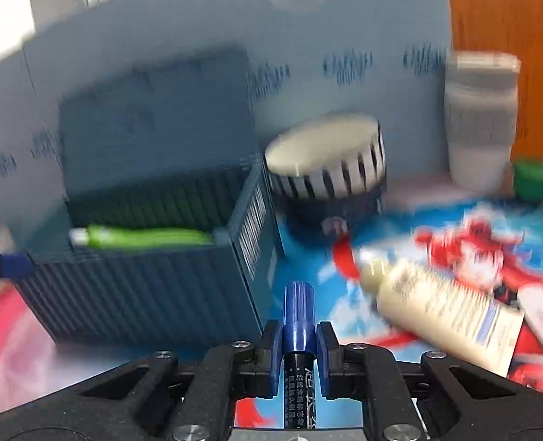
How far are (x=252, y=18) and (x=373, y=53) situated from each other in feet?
0.410

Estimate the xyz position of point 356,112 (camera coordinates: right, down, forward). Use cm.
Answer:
(8.8, -11.5, 35.8)

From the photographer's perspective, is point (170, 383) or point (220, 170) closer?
point (170, 383)

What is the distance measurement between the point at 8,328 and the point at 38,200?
187 millimetres

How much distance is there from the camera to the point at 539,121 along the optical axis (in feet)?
1.199

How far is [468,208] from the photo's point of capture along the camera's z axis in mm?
322

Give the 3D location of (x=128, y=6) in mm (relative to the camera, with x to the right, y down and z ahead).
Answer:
(-145, -215, 293)

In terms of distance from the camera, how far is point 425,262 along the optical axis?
0.273 metres

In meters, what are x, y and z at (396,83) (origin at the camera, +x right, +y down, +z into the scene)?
(0.128, -0.147, 0.343)

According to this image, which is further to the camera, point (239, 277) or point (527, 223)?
point (527, 223)

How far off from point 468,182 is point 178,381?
1.172 ft

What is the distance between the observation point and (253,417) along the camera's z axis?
18.9cm

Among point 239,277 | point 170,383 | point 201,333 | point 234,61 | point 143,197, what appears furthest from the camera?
point 143,197

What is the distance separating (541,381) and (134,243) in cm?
32.5

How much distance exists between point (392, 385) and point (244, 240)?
150mm

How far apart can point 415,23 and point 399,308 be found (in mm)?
288

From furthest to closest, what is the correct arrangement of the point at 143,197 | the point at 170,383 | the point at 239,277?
1. the point at 143,197
2. the point at 239,277
3. the point at 170,383

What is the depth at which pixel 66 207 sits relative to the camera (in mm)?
320

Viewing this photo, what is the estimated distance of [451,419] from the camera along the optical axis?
0.059m

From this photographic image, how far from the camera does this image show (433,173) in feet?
1.301

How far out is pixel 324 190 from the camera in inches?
11.26

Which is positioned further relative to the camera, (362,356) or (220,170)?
(220,170)

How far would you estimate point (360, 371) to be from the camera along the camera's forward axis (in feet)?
0.284
